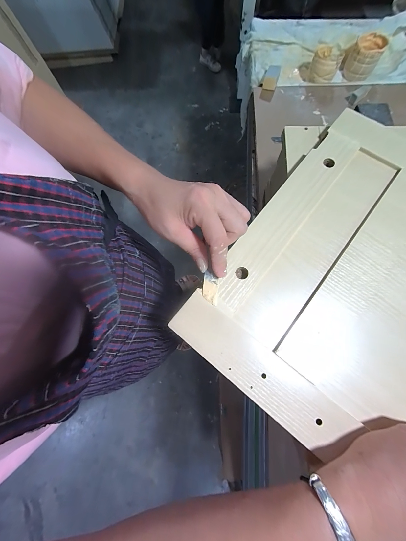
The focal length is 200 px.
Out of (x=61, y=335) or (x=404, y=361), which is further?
(x=404, y=361)

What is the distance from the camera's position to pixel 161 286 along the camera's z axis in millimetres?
382

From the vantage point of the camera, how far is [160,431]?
3.781ft

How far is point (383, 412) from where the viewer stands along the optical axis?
19.8 cm

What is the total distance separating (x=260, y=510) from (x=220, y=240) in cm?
21.4

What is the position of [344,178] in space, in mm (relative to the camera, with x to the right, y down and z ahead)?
(184, -120, 263)

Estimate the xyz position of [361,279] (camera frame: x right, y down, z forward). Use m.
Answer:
(0.180, 0.011, 0.230)

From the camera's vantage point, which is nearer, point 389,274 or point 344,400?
point 344,400

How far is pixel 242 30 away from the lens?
0.934 meters

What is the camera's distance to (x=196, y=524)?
14.8cm

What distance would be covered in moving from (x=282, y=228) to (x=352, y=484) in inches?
9.27

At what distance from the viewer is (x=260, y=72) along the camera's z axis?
54.8 centimetres

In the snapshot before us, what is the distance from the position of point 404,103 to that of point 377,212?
1.660 ft

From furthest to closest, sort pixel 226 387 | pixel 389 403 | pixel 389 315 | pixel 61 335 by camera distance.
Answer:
pixel 226 387 > pixel 389 315 > pixel 389 403 > pixel 61 335

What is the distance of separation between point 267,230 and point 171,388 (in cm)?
124.1

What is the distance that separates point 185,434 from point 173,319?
1.222m

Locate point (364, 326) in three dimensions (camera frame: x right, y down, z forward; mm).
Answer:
(173, 60, 217)

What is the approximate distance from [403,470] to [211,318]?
187 mm

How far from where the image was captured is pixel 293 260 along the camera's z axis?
0.242 metres

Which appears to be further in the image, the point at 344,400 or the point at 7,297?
the point at 344,400

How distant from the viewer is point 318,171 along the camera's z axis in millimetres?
264

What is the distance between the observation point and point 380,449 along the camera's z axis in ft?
0.550

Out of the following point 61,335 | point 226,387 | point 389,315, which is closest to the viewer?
point 61,335
